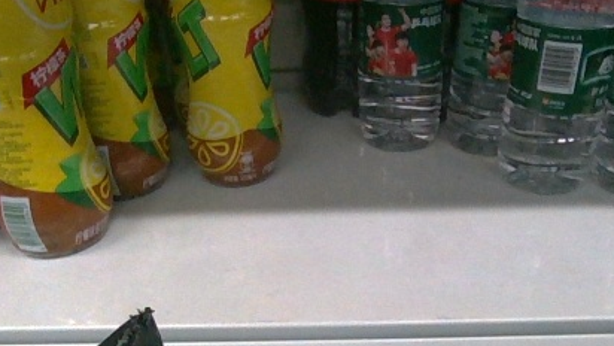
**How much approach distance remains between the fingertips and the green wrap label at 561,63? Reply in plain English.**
About 28.4 cm.

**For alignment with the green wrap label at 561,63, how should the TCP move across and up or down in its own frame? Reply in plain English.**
Move the gripper 12.3 cm right and 4.0 cm down.

